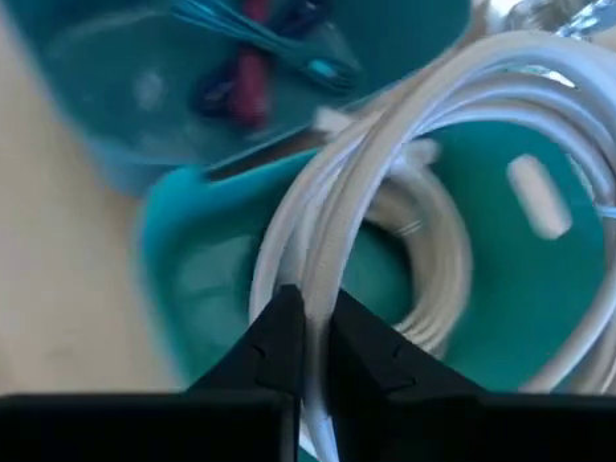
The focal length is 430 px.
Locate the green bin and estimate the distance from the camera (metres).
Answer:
(209, 278), 0.295 metres

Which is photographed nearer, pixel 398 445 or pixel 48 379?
pixel 398 445

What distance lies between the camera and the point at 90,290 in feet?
0.884

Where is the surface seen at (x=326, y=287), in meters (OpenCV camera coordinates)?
(0.004, 0.012, 0.092)

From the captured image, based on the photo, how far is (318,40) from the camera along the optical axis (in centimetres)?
38.5

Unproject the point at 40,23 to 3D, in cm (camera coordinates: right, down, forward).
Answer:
(-19.7, -15.3, 29.9)

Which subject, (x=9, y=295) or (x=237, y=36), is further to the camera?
(x=237, y=36)

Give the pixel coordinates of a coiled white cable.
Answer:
(473, 115)

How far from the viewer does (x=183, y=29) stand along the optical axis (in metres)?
0.339

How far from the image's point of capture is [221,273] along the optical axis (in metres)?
0.299

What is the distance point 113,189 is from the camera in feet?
0.953

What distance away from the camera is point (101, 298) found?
0.887ft

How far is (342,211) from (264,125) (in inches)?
10.36

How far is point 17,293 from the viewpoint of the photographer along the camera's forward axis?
25.3cm

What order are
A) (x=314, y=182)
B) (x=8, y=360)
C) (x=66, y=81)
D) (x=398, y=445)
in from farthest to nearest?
(x=66, y=81)
(x=8, y=360)
(x=314, y=182)
(x=398, y=445)

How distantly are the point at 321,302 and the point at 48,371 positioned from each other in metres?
0.236

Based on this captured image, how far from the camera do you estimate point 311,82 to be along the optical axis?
369 mm

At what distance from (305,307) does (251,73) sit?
29.2cm
